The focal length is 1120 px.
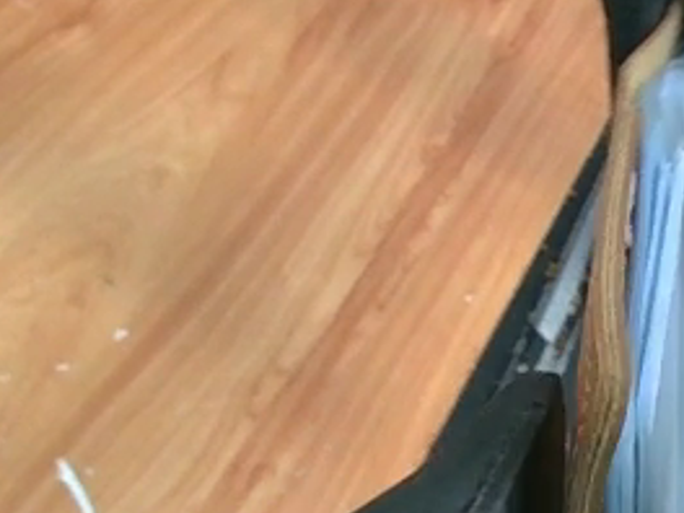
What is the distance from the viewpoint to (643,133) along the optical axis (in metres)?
0.151

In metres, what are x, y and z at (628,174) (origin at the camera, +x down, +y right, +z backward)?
(-0.011, 0.038, -0.145)

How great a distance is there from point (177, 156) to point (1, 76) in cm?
8.1

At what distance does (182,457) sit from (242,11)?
250mm

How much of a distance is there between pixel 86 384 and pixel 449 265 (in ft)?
0.593

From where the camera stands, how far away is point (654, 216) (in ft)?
0.473

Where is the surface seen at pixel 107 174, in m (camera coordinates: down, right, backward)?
(-0.037, -0.099, -0.548)

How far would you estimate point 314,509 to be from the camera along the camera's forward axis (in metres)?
0.492

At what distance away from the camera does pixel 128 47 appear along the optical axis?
0.587 m

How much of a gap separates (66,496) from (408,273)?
186 mm

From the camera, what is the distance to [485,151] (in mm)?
625

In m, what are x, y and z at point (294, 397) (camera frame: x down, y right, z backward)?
(0.062, -0.018, -0.516)

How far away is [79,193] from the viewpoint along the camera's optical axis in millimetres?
539

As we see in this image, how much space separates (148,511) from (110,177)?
156 millimetres

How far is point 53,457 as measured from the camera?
47.5 centimetres

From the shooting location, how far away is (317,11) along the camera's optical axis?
25.22 inches

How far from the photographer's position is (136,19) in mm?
598

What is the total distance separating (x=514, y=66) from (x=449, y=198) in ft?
0.379
